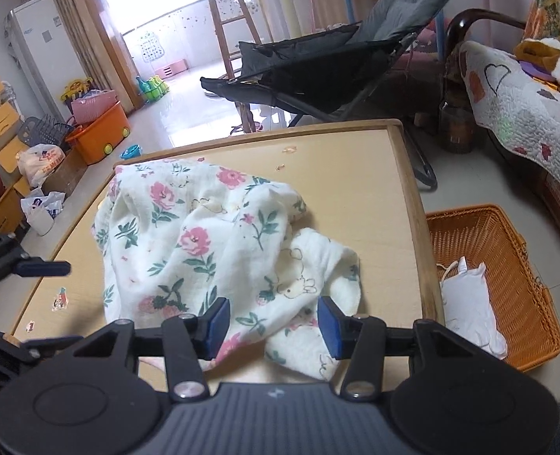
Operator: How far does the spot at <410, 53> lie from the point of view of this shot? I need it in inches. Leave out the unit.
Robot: 40.8
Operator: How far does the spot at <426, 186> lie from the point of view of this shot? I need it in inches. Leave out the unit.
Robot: 36.3
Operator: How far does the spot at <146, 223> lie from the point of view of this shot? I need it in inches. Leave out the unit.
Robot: 9.8
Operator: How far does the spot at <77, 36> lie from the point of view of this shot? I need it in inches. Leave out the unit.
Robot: 72.7
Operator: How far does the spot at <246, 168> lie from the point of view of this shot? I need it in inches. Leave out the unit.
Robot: 14.4
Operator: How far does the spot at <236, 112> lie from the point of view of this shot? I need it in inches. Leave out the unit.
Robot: 71.9
